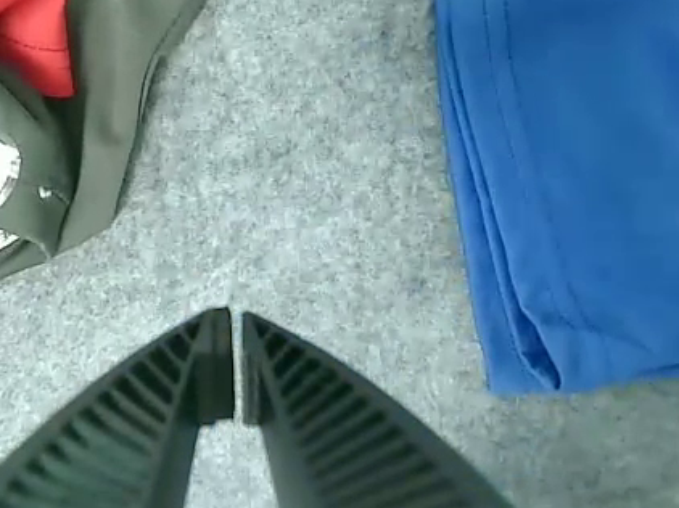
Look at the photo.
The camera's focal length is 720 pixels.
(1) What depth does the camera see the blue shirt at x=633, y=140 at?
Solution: 23.3 cm.
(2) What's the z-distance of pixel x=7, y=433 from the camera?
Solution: 26.2 cm.
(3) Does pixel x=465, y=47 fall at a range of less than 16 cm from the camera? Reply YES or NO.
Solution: NO.
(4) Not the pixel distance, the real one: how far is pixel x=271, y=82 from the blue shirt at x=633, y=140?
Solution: 11.6 cm.
